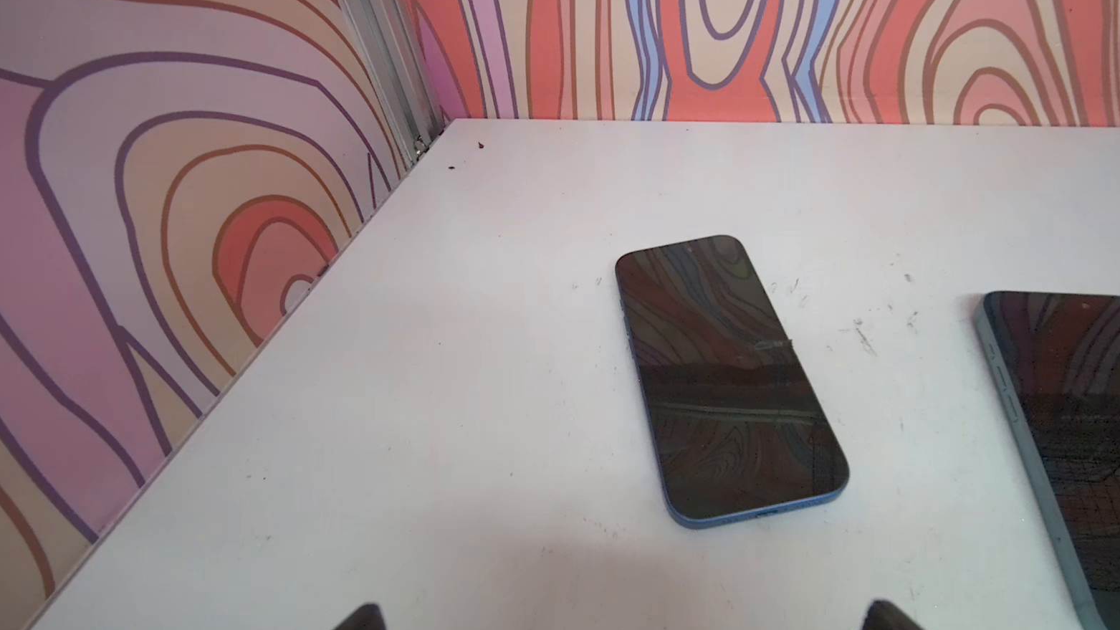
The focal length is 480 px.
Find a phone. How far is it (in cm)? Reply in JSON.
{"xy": [749, 453], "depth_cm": 18.9}
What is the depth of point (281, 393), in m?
0.240
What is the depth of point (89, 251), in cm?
23.2
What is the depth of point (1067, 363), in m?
0.200
